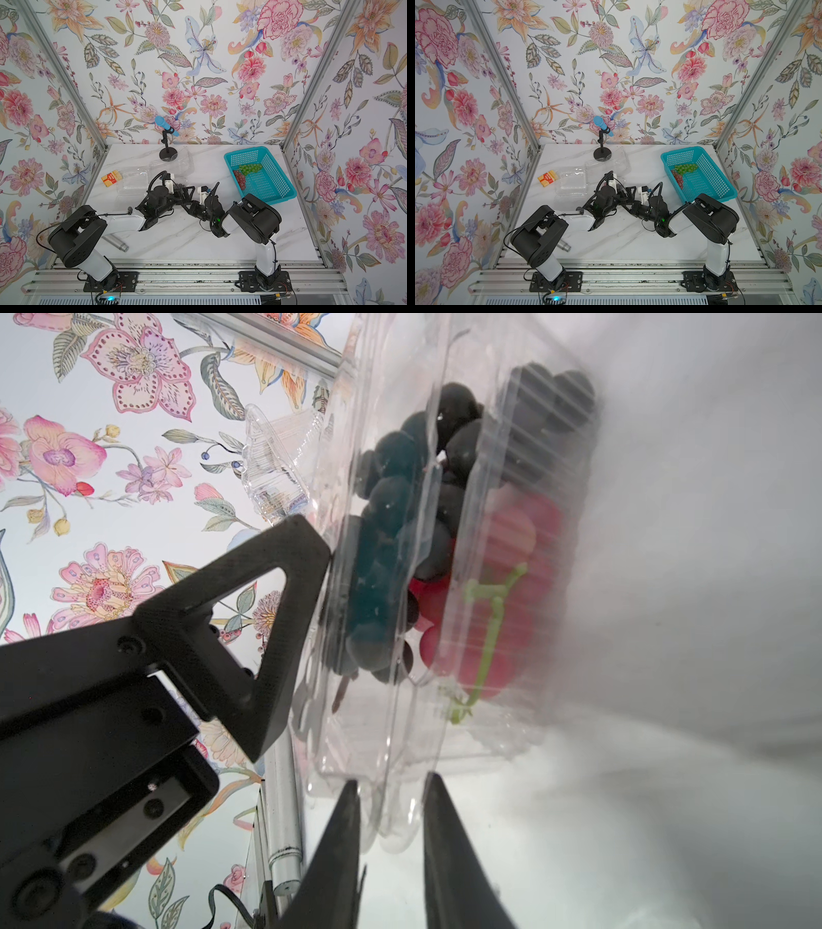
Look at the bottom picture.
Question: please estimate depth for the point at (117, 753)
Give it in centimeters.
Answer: roughly 9.4 centimeters

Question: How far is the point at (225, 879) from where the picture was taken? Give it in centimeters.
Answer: roughly 61.3 centimeters

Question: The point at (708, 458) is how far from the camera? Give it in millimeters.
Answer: roughly 90 millimeters

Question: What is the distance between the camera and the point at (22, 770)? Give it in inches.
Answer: roughly 2.9 inches

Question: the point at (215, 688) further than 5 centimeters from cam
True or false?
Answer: true

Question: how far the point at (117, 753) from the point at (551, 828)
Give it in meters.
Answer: roughly 0.134 meters

